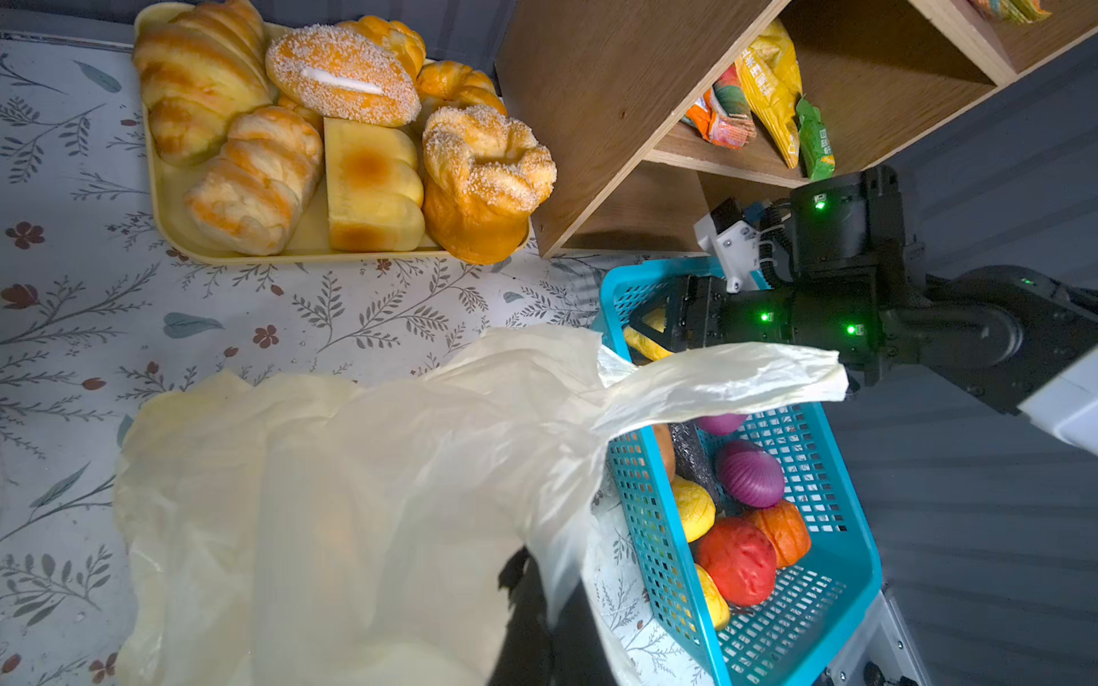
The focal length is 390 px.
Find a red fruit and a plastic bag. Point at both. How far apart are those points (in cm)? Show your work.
Red fruit: at (738, 555), depth: about 36.8 cm
Plastic bag: at (768, 67), depth: about 37.0 cm
Difference in the image plane: about 43.9 cm
Depth difference = 37.0 - 36.8 = 0.2 cm
Straight-line distance = sqrt(difference in the image plane^2 + depth difference^2) = sqrt(43.9^2 + 0.2^2) = 43.9 cm
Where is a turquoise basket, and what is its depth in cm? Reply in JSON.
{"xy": [775, 646], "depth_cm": 33.7}
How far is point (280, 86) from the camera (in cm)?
30.2
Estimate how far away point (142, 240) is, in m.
0.275
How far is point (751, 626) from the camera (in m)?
0.363
